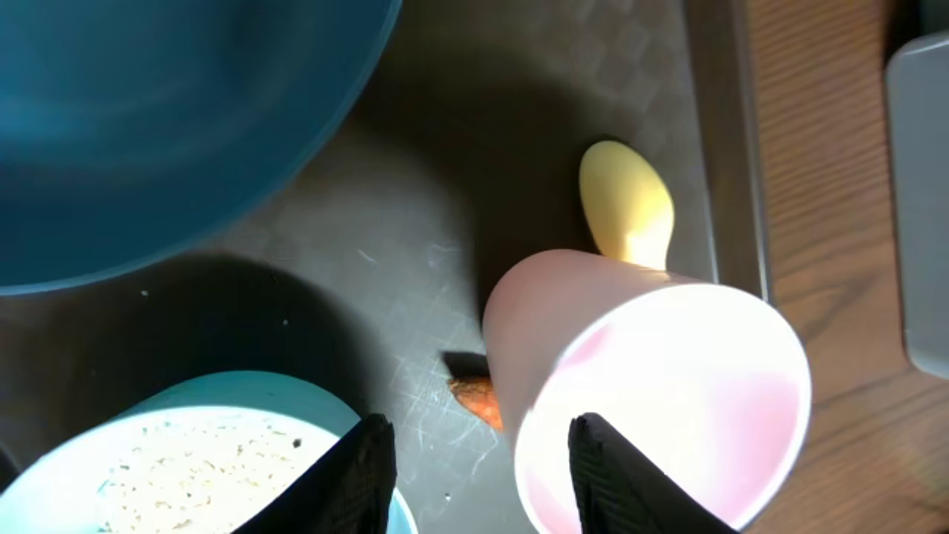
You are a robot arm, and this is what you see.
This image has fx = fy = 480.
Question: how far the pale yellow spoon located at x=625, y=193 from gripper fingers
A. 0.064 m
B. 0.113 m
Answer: B

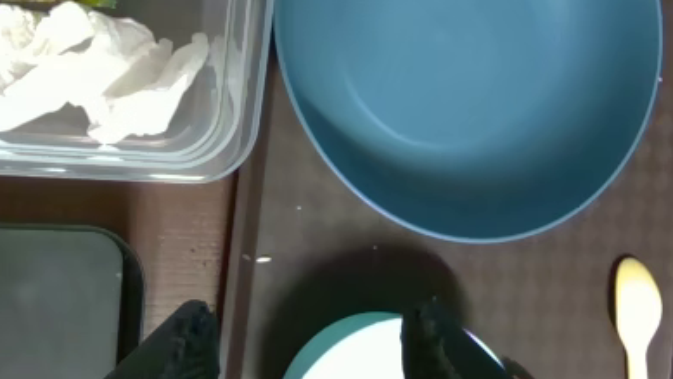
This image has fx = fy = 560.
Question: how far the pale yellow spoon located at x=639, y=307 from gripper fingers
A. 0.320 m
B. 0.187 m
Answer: A

